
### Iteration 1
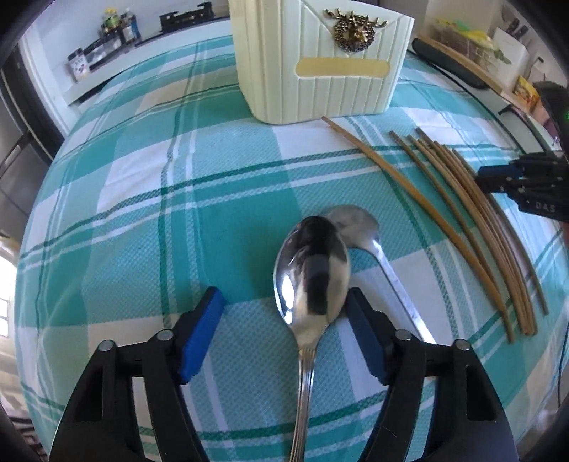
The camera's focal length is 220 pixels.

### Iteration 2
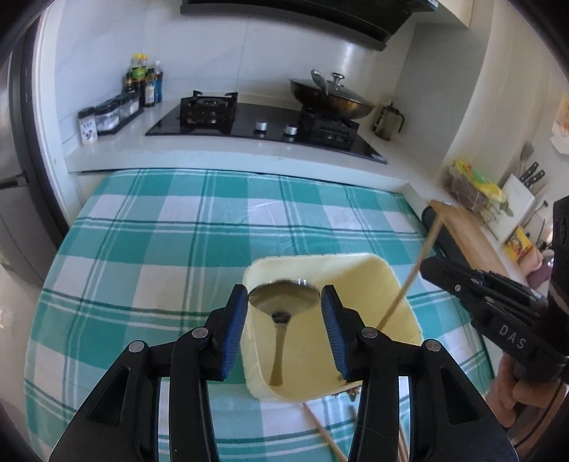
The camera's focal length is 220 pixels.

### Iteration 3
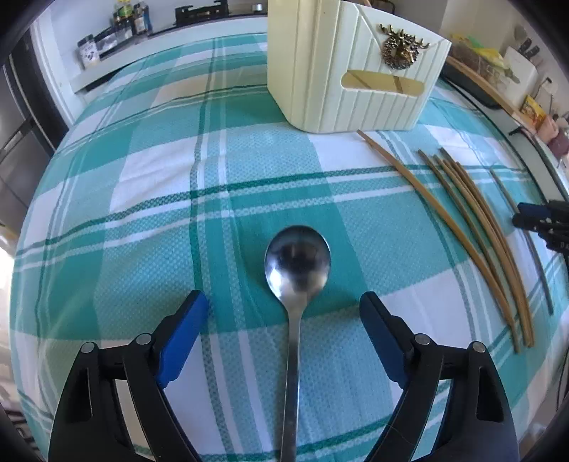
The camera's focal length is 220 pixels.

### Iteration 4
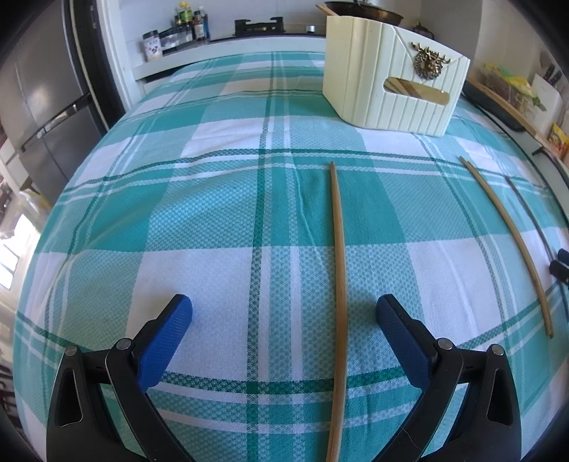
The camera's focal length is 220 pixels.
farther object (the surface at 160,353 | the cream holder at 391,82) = The cream holder at 391,82
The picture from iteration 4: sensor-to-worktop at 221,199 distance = 15.0 centimetres
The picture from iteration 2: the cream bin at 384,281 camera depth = 22.1 centimetres
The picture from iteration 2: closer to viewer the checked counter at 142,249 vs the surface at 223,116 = The checked counter at 142,249
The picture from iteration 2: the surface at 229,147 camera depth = 48.6 centimetres
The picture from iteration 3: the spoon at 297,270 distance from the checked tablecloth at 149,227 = 10.4 centimetres
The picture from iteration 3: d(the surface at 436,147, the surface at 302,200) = 18.7 centimetres
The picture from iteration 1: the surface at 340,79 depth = 15.2 centimetres
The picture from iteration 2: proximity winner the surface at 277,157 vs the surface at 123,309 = The surface at 123,309
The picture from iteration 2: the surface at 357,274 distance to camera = 24.1 centimetres
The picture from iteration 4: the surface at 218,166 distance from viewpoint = 17.2 centimetres
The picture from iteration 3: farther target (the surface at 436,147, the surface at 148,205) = The surface at 436,147
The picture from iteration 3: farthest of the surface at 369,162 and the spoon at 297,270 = The surface at 369,162
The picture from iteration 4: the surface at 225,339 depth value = 9.9 centimetres
